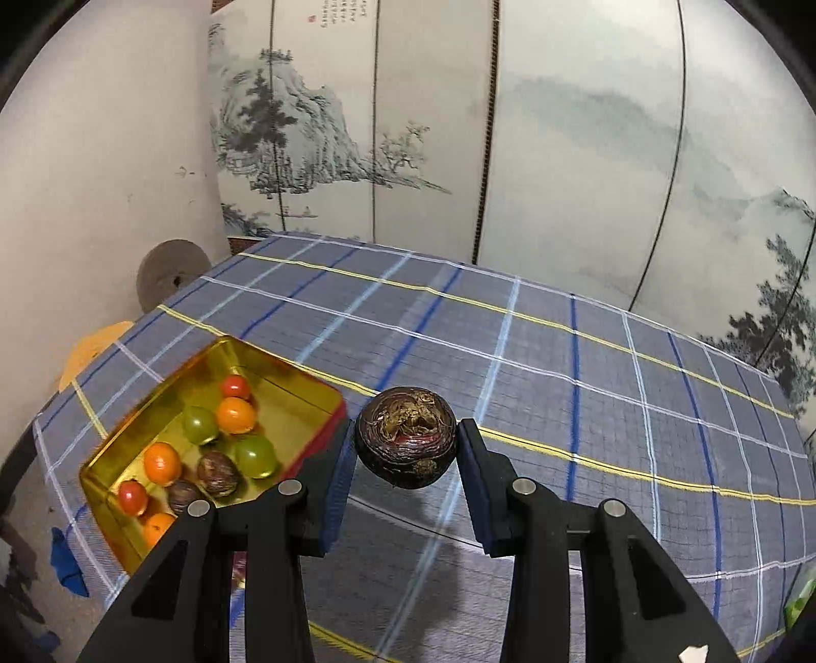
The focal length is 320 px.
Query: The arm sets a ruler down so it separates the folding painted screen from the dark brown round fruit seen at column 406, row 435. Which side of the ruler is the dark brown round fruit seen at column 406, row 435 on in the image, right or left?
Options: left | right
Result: left
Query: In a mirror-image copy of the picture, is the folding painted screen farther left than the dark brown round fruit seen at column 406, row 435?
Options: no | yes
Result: yes
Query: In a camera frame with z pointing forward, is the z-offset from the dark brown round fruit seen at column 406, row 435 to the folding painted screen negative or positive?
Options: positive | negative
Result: positive
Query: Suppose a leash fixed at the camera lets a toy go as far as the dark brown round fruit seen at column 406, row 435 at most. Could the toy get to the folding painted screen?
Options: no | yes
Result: no
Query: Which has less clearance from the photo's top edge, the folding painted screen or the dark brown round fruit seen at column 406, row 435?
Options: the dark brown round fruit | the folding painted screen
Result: the folding painted screen
